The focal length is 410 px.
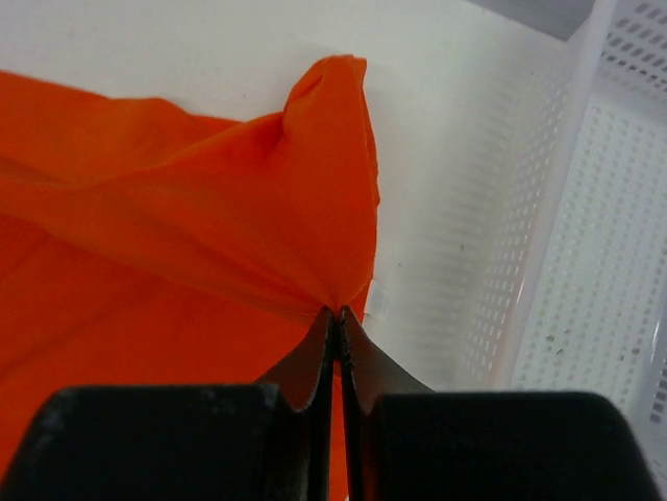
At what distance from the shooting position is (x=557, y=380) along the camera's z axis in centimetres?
35.9

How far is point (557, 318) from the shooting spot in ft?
1.166

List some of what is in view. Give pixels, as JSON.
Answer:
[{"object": "shirt", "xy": [188, 231]}]

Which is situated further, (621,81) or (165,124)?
(621,81)

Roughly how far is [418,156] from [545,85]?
4.28 inches

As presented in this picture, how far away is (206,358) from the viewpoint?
11.28 inches

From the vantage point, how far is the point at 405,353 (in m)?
0.328

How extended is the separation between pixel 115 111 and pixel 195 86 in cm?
5.5

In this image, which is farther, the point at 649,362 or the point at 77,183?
the point at 649,362

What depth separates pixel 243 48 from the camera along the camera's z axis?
28.8 cm

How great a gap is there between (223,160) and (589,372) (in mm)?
357

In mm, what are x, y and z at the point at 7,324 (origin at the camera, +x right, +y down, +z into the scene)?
(-214, 43, 260)

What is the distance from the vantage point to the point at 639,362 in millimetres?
378

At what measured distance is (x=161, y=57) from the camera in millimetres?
277

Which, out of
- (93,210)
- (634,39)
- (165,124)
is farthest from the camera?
(634,39)

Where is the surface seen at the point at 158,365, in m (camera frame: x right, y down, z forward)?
(-0.126, 0.075, 0.280)

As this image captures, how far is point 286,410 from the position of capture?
0.138 ft

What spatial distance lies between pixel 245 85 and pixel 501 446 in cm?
30.4
